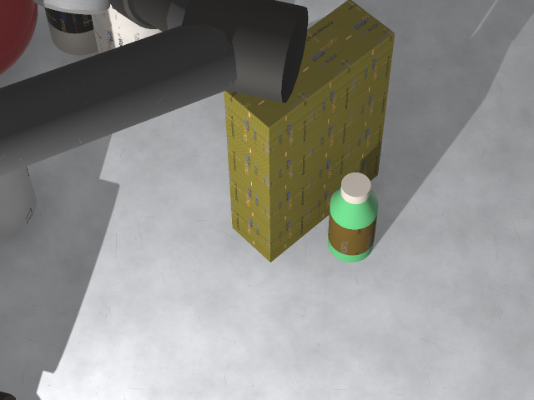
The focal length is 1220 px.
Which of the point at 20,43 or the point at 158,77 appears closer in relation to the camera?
the point at 158,77

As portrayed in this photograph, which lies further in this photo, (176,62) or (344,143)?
(344,143)

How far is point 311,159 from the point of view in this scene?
1.22 m

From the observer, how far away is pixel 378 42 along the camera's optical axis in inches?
45.86

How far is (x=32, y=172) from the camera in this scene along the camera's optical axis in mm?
1382

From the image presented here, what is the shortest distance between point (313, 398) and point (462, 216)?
27.4 cm

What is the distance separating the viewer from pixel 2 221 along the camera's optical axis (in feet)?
4.28

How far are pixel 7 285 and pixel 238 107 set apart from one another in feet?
1.14

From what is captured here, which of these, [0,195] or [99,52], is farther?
[99,52]

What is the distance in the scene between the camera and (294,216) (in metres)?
1.28

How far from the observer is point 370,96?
122.3 centimetres

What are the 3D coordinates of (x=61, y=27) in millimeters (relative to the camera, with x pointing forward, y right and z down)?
(1437, -242, -203)

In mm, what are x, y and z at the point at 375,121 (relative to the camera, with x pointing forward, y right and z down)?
(1274, 114, -82)

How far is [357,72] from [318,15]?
0.36m

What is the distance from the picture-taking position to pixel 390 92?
1.44m

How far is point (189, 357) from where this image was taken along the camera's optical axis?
4.114ft

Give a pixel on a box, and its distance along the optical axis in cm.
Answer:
[309,132], 117.6 cm

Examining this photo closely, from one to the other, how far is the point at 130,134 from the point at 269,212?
25.7 centimetres
